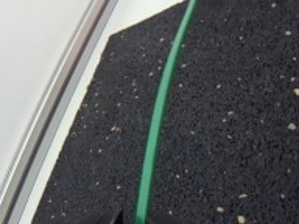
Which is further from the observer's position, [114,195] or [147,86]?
[147,86]

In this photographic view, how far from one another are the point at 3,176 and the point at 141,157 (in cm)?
31.0

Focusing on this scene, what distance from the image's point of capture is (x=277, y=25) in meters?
0.269

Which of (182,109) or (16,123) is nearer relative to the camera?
(182,109)

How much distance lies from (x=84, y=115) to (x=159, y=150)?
0.601ft

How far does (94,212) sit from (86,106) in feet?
0.590

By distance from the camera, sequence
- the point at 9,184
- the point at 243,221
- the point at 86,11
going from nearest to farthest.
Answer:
the point at 243,221
the point at 9,184
the point at 86,11

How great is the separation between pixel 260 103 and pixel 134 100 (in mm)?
169

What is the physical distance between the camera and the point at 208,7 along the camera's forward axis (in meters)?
0.367

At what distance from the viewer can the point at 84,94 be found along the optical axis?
497 mm

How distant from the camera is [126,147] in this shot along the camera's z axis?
1.131 feet

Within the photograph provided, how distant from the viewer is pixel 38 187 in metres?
0.495

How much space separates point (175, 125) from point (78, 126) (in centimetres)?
18.9

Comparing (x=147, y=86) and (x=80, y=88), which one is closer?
(x=147, y=86)

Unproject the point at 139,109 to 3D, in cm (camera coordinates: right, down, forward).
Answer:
(-1.0, -0.2, 36.2)

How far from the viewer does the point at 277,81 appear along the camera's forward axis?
241 millimetres

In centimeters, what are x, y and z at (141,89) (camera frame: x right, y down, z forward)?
(-0.9, -2.5, 38.3)

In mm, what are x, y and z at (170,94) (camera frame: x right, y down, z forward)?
(20, -17, 337)

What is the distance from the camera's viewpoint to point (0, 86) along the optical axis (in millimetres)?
548

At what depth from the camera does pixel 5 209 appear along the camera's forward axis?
0.483 meters

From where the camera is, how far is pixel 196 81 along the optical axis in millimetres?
313

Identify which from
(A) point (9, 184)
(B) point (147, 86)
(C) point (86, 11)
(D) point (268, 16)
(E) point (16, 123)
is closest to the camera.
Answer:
(D) point (268, 16)

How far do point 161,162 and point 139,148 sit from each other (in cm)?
3.9
